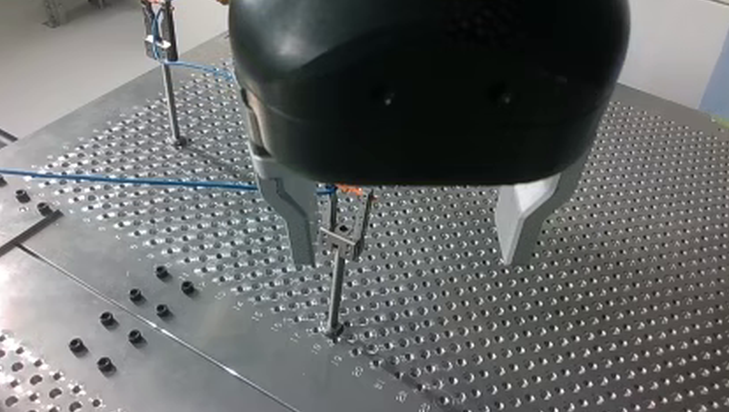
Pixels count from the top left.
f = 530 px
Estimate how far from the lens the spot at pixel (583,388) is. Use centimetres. 44.7 cm.
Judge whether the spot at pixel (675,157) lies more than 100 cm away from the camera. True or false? False.
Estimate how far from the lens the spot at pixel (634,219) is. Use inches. 24.3 in.
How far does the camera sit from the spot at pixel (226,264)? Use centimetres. 49.7 cm.
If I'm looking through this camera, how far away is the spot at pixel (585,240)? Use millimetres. 583 mm.
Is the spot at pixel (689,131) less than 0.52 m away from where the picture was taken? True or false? False.
